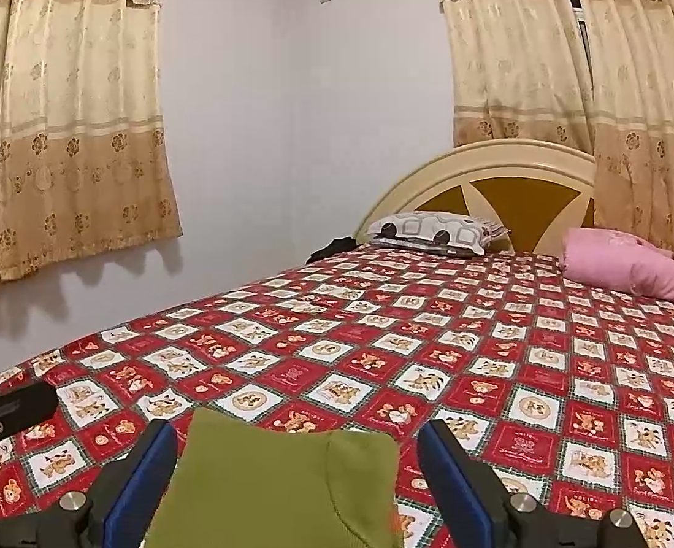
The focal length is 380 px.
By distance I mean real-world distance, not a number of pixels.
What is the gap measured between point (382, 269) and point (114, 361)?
96.5 centimetres

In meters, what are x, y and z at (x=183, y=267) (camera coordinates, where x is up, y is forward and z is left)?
(0.048, 1.845, 0.790)

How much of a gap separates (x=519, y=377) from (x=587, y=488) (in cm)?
24.8

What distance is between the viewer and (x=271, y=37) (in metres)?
2.151

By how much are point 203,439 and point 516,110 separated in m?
1.920

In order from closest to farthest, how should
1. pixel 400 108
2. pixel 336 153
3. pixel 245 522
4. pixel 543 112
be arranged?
pixel 245 522
pixel 543 112
pixel 400 108
pixel 336 153

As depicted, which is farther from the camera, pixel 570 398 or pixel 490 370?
pixel 490 370

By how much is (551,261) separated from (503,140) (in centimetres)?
62.2

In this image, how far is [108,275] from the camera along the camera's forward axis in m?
1.489

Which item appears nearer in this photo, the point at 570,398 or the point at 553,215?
the point at 570,398

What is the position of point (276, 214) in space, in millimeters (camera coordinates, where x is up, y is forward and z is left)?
(383, 2367, 380)

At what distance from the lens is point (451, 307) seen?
0.912m

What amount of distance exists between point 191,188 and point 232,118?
507 mm

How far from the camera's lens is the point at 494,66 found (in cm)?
159.0

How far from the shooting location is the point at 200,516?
24.4cm

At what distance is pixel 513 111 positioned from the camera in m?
1.618

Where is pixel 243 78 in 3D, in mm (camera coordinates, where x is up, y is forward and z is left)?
(1201, 2014, 525)

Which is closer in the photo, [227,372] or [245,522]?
[245,522]

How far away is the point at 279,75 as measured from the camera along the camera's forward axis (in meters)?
2.249

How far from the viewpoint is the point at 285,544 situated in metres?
0.226

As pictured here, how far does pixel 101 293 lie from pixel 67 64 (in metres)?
1.079

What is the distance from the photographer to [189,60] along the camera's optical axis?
1691 mm

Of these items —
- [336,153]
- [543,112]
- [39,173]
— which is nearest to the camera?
[39,173]
